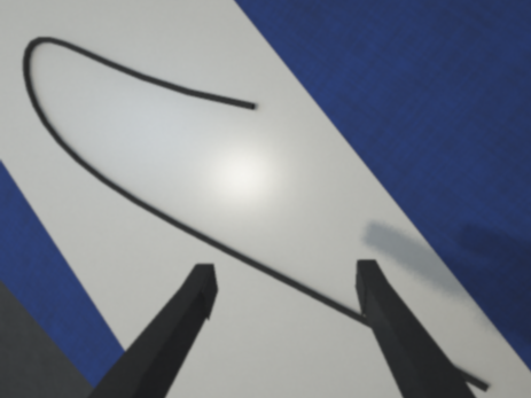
side shift to align with the point at (344, 359): Right: 0.042 m
side shift to align with the point at (25, 125): Left: 0.268 m
TCP advance needed to reach the point at (344, 359): 0.055 m
the point at (25, 125) approach depth from the gripper tips: 0.208 m
